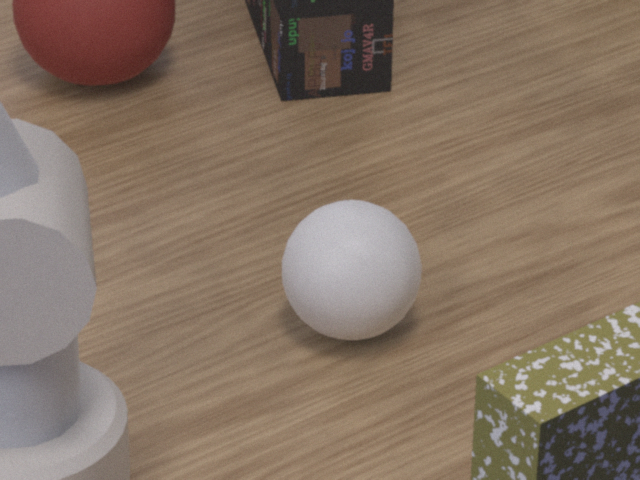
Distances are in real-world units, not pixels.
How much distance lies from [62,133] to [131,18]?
0.206 ft

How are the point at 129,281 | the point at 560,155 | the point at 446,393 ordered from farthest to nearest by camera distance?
the point at 560,155, the point at 129,281, the point at 446,393

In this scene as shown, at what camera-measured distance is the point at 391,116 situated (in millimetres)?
1091

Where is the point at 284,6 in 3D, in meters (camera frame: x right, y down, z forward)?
(-0.017, -0.109, 1.073)

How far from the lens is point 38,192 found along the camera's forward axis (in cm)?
77.7

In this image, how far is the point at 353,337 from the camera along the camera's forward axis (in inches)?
36.29

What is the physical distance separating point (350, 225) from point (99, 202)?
0.161 m

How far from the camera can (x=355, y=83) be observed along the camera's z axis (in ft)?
3.620

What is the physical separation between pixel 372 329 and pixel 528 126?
205 millimetres

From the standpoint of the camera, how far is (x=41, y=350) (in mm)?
788

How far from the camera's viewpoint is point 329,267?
90.3 cm

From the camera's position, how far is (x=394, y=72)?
1127mm

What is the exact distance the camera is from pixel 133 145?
1.067 m

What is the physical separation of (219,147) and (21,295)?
0.994 feet

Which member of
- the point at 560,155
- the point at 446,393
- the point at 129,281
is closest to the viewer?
the point at 446,393

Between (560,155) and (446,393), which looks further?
(560,155)

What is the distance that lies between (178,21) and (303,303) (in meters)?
0.298

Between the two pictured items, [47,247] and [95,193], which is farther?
[95,193]

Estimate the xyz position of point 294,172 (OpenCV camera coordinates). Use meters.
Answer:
(-0.012, -0.031, 1.048)

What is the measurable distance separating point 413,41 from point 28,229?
1.412ft

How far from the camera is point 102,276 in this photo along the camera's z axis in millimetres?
976

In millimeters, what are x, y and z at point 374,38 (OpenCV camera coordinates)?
(26, -96, 1092)

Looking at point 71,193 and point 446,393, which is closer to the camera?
point 71,193
